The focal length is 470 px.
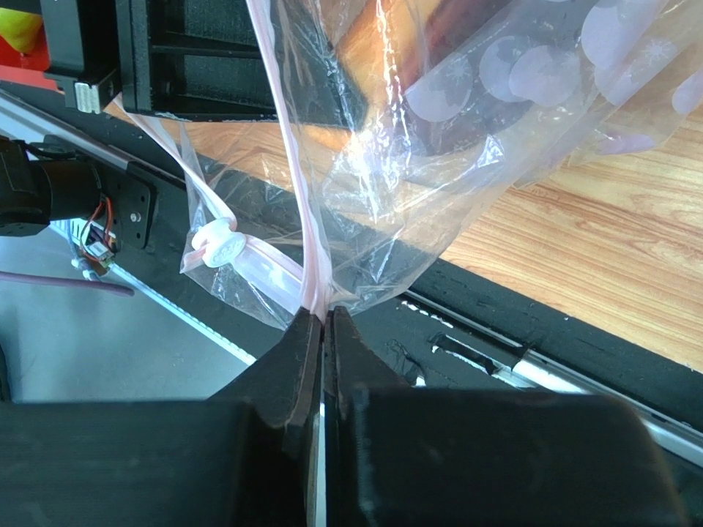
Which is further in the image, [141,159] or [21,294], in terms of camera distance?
[21,294]

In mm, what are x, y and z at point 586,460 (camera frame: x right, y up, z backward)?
(15, -13, -32)

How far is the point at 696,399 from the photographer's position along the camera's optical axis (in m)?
0.28

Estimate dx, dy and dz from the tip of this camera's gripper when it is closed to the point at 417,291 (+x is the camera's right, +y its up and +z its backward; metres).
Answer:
(0.057, -0.004, -0.196)

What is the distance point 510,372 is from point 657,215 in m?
0.13

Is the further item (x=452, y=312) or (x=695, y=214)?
(x=452, y=312)

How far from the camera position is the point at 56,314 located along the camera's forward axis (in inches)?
23.93

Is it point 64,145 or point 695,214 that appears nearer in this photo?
point 695,214

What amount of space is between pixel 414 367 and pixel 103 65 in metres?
0.28

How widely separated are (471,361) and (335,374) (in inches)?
10.15

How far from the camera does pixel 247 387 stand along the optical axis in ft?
0.28

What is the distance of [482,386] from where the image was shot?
33.0 centimetres

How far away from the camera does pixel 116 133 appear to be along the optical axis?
0.50m

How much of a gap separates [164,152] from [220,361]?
0.720 ft

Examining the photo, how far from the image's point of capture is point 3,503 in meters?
0.03

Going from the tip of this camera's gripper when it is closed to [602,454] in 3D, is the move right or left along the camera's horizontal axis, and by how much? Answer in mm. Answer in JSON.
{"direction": "right", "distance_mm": 27}

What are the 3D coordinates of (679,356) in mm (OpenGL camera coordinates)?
(181, -52, -271)

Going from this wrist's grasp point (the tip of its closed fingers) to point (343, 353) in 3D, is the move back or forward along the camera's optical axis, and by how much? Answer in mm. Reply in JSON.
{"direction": "back", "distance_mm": 46}

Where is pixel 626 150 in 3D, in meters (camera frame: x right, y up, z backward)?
(0.149, 0.061, -0.263)

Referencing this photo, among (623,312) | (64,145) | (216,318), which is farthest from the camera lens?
(64,145)

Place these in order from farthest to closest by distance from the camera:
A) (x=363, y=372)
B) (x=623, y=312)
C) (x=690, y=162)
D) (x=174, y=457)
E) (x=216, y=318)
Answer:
(x=216, y=318) > (x=623, y=312) > (x=690, y=162) > (x=363, y=372) > (x=174, y=457)

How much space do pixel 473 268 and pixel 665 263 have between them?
0.10 m

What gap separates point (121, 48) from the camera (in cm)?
14.3

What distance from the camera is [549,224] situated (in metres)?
0.29

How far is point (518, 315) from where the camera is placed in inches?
12.46

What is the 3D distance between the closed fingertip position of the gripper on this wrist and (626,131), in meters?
0.20

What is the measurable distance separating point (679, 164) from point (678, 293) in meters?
0.07
